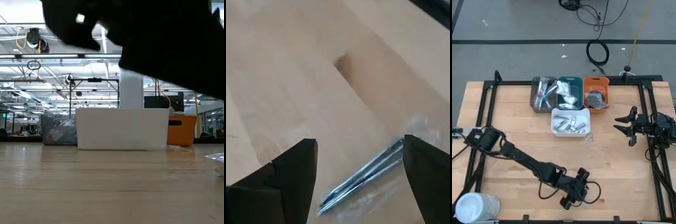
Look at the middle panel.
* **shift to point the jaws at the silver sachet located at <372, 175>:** right by 0.012 metres, down by 0.039 metres
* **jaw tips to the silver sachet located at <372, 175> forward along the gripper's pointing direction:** 0.025 metres
